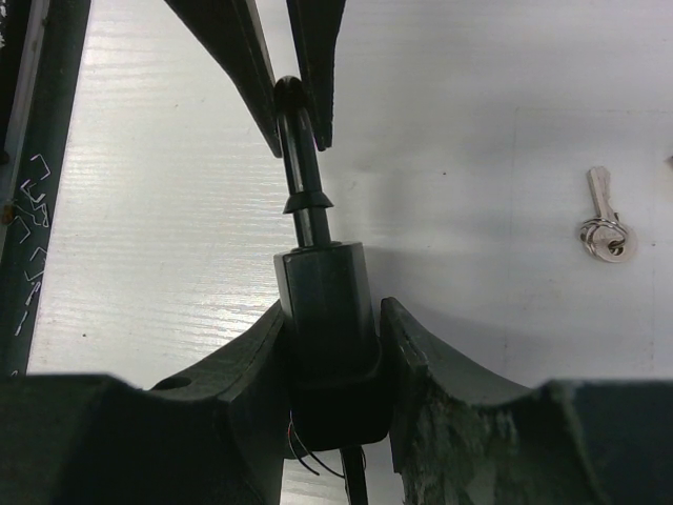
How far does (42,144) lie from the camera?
8.06 inches

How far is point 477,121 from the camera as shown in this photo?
157 mm

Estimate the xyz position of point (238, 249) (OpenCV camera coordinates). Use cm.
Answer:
(-4.1, -0.3, 16.4)

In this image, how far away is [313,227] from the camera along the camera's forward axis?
0.340ft

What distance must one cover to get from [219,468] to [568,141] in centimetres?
15.5

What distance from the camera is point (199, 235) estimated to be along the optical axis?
16.8cm

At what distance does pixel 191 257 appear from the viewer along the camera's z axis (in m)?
0.167

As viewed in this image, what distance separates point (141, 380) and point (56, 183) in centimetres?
11.1

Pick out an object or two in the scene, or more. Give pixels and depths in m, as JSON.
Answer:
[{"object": "thin black stem", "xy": [298, 147], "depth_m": 0.106}]

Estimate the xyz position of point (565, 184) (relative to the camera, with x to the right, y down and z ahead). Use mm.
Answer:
(82, -26, 149)

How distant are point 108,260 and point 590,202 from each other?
19.0cm

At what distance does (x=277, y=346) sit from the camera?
0.104 meters

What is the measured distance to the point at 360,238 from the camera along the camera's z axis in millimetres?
157

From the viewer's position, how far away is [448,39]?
163 mm

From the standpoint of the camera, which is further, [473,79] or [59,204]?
[59,204]

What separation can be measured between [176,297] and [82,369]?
1.96 inches

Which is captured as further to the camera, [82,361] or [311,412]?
[82,361]

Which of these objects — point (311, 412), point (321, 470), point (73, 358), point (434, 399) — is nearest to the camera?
point (434, 399)
